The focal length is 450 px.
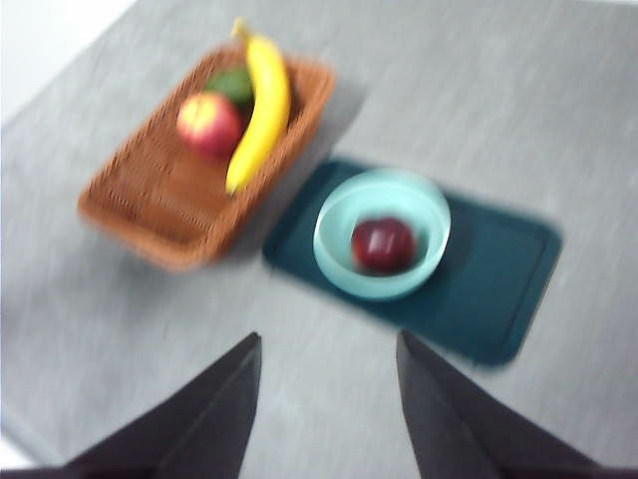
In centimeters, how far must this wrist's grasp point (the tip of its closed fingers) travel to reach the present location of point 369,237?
27.7

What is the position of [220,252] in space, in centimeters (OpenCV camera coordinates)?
(-11.3, 1.6, 47.9)

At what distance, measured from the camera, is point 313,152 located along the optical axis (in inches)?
21.48

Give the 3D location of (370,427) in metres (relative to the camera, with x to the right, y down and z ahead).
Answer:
(0.036, 0.158, 0.377)

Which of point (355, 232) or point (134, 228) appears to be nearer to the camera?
point (355, 232)

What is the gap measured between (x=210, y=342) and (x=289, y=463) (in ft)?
0.453

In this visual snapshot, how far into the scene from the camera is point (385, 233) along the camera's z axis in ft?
1.288

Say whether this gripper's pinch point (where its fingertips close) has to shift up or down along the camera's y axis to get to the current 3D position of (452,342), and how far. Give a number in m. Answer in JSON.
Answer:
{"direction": "down", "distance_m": 0.062}

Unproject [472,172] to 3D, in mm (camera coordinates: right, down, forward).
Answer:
(155, -71, 483)

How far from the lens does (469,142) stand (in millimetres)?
504

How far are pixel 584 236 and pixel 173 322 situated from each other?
41.1 cm

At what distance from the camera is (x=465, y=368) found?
385mm

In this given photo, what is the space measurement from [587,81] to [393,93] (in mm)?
219

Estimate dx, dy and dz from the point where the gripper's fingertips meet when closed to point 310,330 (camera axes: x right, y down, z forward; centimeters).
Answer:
(-1.7, 6.0, 30.9)

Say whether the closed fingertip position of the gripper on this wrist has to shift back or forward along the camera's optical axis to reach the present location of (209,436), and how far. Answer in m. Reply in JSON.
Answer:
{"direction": "back", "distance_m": 0.040}

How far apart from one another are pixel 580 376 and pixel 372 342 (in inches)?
6.72

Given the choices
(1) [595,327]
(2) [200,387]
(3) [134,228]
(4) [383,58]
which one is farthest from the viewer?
(4) [383,58]

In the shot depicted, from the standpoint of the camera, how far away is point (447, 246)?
1.451 feet

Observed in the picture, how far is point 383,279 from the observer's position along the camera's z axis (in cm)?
39.6

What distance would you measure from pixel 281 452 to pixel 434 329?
168 mm

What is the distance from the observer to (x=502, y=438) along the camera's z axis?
7.2 cm

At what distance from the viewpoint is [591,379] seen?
14.23 inches

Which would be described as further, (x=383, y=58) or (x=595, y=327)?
(x=383, y=58)

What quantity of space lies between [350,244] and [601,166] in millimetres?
265

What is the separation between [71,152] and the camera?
639 millimetres

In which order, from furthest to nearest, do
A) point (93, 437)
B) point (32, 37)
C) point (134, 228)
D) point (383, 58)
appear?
1. point (32, 37)
2. point (383, 58)
3. point (134, 228)
4. point (93, 437)

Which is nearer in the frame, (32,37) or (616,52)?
(616,52)
